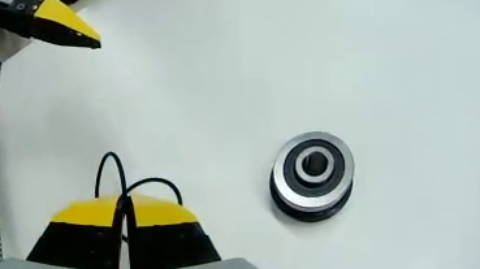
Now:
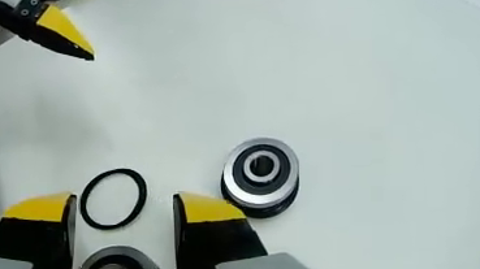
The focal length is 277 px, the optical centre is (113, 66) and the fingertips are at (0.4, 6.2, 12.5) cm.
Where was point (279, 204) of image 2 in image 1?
[334, 205]
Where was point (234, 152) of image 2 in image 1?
[283, 150]
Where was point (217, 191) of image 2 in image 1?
[266, 195]
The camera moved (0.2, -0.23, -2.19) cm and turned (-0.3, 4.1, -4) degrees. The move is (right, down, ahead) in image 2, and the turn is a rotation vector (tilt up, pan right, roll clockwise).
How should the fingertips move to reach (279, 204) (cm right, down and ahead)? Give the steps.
Same point in image 1: (334, 205)
Lens distortion: too large to triangulate
Estimated depth ≈ 10.7 cm
Right of the camera ≈ 8.3 cm
Down from the camera ≈ 6.9 cm
From the fingertips = (right, down, depth) − fingertips = (8.3, 6.9, 10.7) − (0.4, 6.2, 12.5) = (7.9, 0.7, -1.8) cm
Between the fingers? no
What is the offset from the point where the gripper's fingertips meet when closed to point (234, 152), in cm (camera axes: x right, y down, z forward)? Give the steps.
Same point in image 1: (283, 150)
Lens distortion: too large to triangulate
Estimated depth ≈ 13.8 cm
Right of the camera ≈ 6.7 cm
Down from the camera ≈ 4.8 cm
From the fingertips = (right, down, depth) − fingertips = (6.7, 4.8, 13.8) − (0.4, 6.2, 12.5) = (6.3, -1.4, 1.3) cm
Between the fingers? no
